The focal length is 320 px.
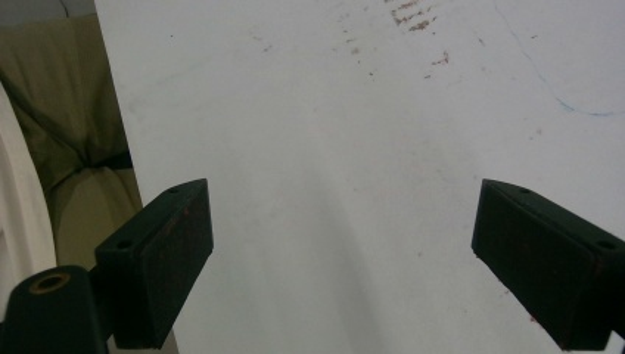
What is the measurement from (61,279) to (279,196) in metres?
0.161

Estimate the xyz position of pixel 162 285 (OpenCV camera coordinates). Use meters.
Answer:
(-0.032, 0.024, 0.069)

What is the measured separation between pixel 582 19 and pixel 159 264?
325 millimetres

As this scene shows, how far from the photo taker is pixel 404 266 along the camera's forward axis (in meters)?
0.204

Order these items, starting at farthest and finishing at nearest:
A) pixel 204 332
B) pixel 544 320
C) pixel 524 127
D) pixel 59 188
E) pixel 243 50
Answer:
pixel 59 188 → pixel 243 50 → pixel 524 127 → pixel 204 332 → pixel 544 320

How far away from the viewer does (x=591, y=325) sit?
0.067 m

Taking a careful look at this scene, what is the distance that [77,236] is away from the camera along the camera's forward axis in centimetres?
30.9

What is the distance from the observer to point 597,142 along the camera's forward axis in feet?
0.715

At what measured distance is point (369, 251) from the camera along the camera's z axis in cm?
20.7

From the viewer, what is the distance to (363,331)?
0.641ft

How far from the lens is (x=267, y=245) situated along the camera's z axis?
0.212 meters

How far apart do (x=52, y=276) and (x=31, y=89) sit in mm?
400

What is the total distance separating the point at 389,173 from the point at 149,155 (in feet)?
0.567

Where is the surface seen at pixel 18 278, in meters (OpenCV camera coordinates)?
(-0.256, 0.089, 0.278)

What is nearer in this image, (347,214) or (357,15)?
(347,214)

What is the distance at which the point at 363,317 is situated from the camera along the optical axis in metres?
0.197

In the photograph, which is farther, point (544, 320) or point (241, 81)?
point (241, 81)

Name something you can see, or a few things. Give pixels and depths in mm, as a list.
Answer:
- white board [332, 148]: 226 mm
